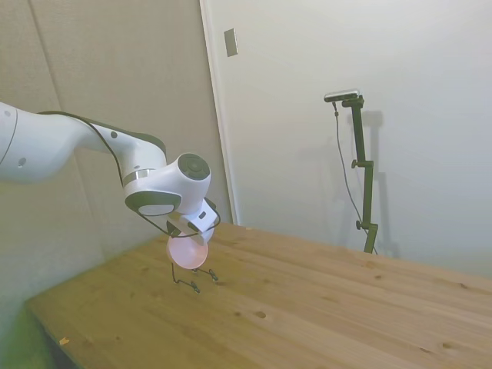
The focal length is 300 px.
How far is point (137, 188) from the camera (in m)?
0.587
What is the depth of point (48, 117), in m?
0.475
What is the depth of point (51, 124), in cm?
46.3
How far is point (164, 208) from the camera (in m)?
0.619
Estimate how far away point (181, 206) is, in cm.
66.1
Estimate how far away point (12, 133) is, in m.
0.405
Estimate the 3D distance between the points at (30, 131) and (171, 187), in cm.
24.7
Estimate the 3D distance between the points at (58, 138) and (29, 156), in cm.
5.2
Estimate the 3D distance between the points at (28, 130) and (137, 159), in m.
0.214
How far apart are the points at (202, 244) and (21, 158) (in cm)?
44.1
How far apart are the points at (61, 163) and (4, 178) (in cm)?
7.3
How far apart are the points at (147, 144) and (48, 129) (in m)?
0.209
